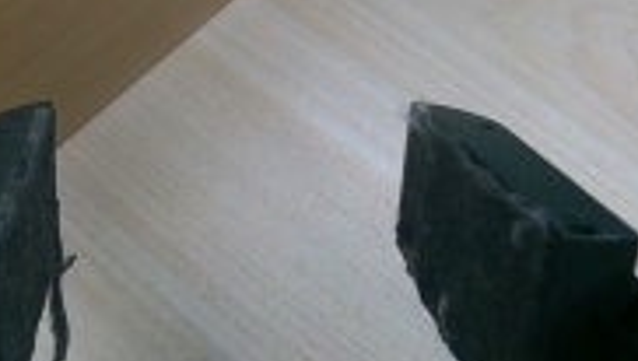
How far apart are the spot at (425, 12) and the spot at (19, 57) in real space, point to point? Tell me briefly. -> Around 10.1 cm.
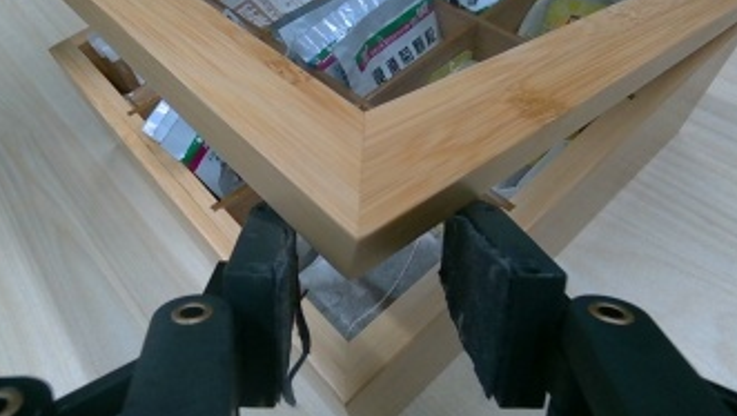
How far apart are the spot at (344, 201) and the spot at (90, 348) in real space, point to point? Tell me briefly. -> Around 19.9 cm.
